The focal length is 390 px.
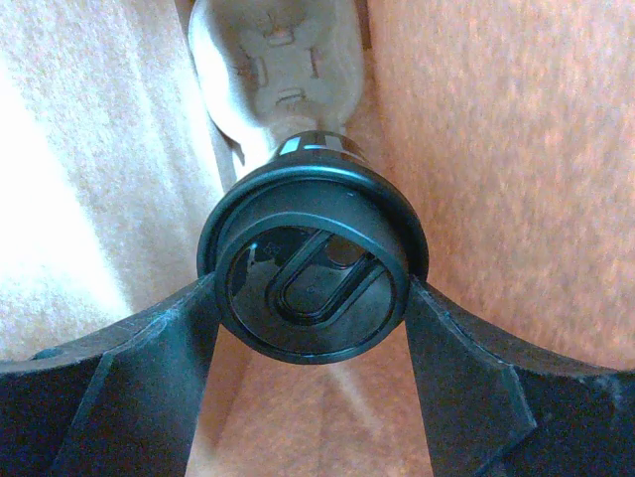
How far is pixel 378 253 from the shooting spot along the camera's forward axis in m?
0.127

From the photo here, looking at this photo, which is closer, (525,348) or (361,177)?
(525,348)

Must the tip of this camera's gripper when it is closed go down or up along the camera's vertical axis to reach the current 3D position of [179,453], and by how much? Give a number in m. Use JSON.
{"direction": "down", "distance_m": 0.041}

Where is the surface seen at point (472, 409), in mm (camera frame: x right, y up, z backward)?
(30, -35, -77)

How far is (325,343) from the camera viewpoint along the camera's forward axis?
0.152 m

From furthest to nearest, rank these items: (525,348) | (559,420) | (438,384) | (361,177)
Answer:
1. (361,177)
2. (438,384)
3. (525,348)
4. (559,420)

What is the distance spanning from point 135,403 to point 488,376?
7.1 cm

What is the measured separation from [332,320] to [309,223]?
44 mm

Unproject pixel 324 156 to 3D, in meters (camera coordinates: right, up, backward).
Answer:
(0.000, 0.028, -0.136)

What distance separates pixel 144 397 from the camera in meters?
0.085

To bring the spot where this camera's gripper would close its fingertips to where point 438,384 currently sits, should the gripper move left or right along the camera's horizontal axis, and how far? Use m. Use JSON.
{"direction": "right", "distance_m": 0.035}

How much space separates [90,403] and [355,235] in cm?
8.1

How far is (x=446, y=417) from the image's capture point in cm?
9.4

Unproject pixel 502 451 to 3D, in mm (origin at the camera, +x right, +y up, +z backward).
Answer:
(31, -38, -67)

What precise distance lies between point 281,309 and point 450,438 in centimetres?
7.5

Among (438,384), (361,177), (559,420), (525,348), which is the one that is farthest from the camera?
(361,177)

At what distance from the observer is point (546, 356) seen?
0.247 ft

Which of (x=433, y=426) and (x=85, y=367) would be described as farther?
(x=433, y=426)

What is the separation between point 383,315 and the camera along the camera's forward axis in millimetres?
145

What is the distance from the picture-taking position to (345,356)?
154 mm

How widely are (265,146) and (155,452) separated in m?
0.198

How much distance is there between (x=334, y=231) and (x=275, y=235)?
23 mm

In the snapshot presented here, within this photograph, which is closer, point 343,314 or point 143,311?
point 143,311

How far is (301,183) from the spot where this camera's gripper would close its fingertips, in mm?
40

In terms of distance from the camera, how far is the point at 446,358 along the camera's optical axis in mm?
93

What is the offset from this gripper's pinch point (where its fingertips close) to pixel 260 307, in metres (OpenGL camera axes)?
(-0.019, -0.008, 0.004)

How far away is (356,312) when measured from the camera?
0.479ft
